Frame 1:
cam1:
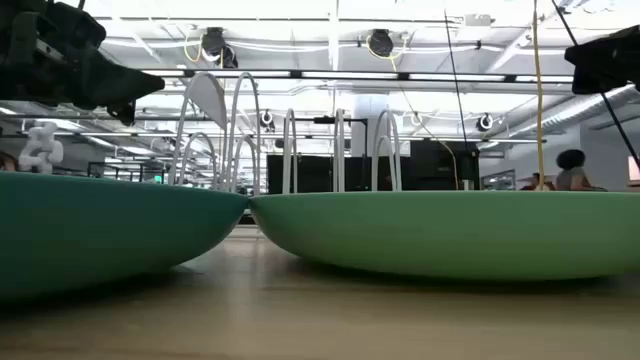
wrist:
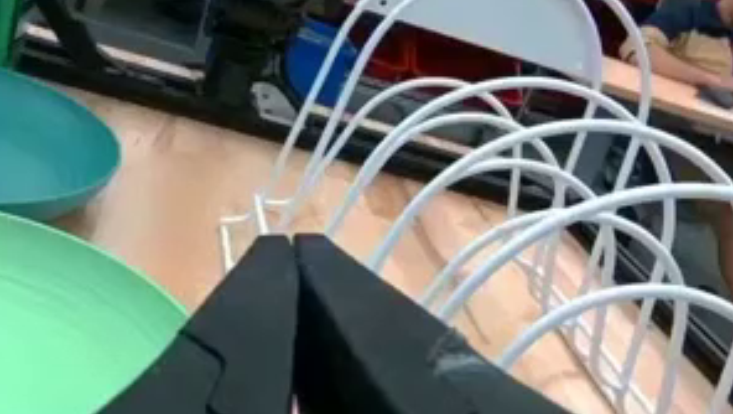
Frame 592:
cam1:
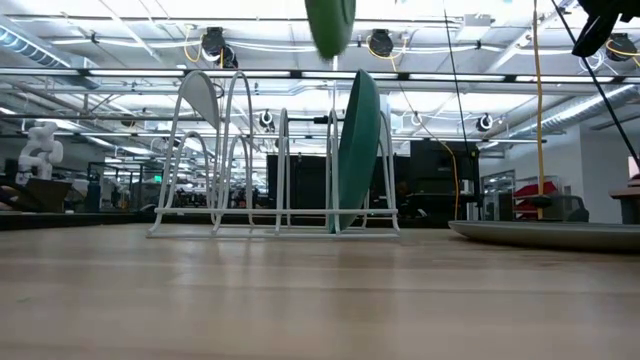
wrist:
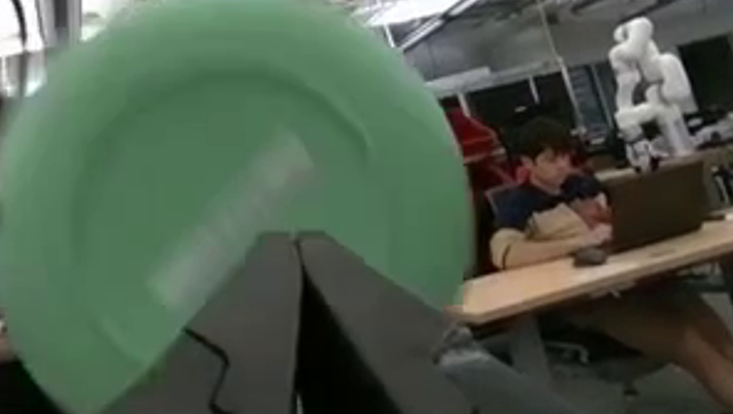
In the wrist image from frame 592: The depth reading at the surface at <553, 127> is 352.0 centimetres.
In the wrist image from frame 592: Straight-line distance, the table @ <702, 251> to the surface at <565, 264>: 46.5 centimetres.
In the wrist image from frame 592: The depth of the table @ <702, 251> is 263.1 centimetres.
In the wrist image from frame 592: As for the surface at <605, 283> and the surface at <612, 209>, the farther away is the surface at <612, 209>.
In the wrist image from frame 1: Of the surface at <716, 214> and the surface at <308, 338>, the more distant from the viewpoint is the surface at <716, 214>.
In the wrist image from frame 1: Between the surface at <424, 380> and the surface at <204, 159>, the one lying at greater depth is the surface at <204, 159>.
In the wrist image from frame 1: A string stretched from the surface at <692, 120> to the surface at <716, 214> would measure 50.0 centimetres.
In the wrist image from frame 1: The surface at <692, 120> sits 239.1 centimetres from the camera.
